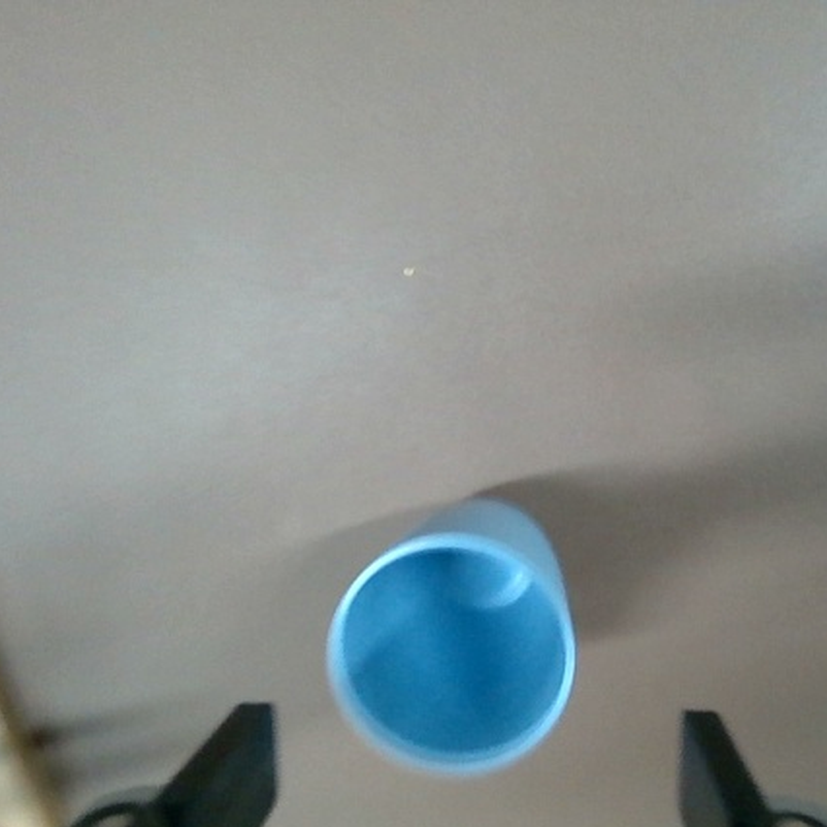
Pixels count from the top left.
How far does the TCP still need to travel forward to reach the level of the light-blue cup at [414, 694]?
approximately 105 millimetres

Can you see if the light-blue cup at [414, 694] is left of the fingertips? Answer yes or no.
yes

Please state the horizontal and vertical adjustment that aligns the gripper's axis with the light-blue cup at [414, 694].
30 millimetres to the left, then 26 millimetres down

